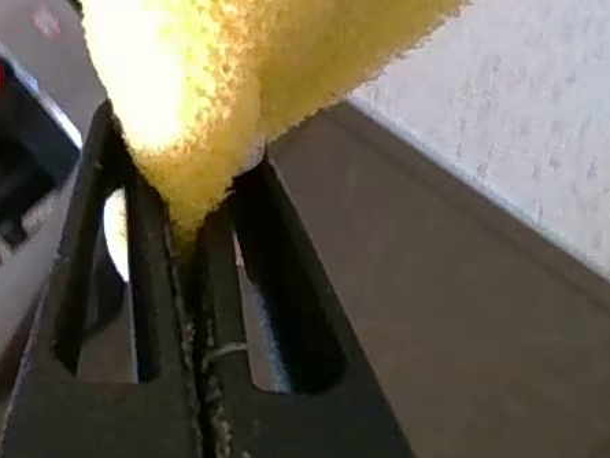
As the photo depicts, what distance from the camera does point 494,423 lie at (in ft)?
4.937

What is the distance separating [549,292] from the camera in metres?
1.425

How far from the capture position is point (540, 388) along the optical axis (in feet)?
4.855

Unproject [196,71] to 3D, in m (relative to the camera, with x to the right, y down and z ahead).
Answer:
(-0.011, -0.016, 0.091)

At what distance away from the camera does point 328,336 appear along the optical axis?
91mm

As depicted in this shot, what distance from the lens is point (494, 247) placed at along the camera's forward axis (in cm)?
140.5

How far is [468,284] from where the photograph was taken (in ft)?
4.675

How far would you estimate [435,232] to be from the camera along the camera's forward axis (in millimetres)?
1401

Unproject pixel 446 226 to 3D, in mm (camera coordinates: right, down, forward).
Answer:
(196, -4, 1396)

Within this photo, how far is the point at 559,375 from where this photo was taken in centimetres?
146.8

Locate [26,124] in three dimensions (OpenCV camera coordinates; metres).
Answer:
(-0.355, -0.131, 1.078)

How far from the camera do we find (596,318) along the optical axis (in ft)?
4.706
